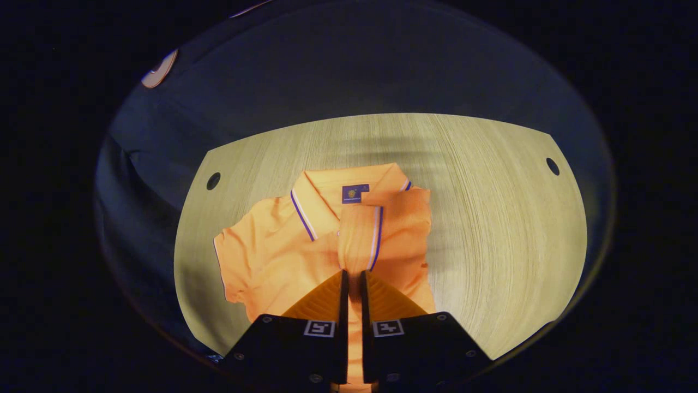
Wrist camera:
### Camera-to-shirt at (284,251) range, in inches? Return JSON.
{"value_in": 9.3}

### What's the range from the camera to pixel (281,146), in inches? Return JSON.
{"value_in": 14.0}

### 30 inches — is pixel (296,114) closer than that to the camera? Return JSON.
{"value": true}

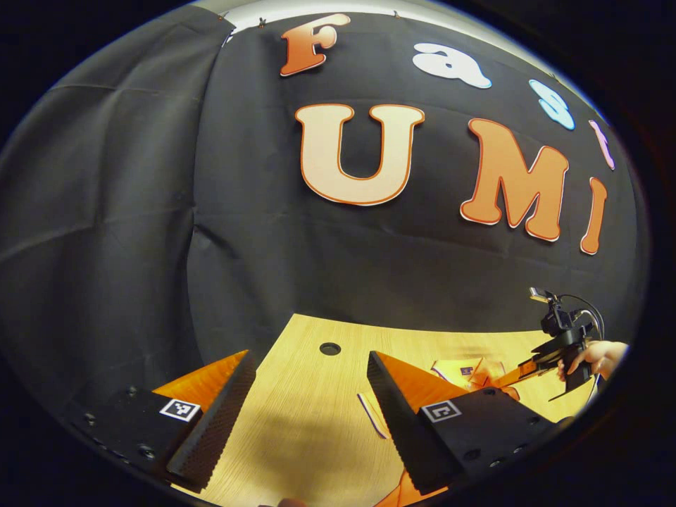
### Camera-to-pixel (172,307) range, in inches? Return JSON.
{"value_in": 18.6}

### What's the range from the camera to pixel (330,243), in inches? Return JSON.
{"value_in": 24.8}

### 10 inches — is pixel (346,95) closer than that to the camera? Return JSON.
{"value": false}

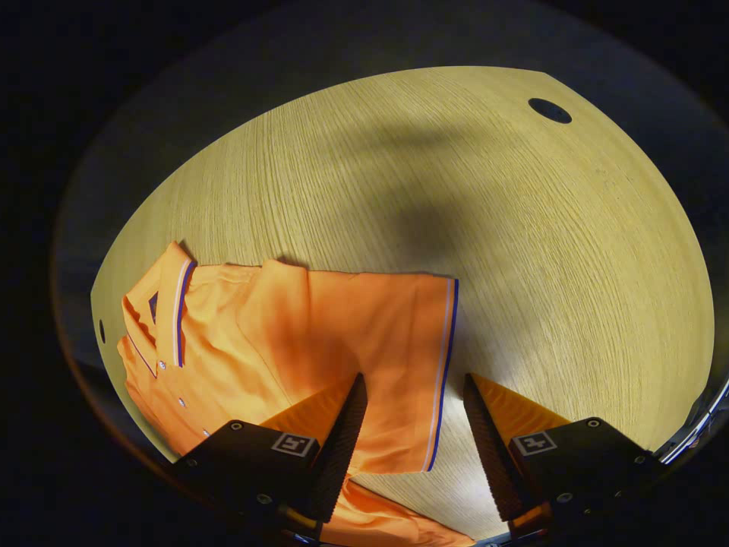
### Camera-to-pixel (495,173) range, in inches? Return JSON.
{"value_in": 6.0}

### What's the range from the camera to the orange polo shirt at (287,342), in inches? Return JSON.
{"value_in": 6.0}

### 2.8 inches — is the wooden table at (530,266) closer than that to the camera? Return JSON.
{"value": false}

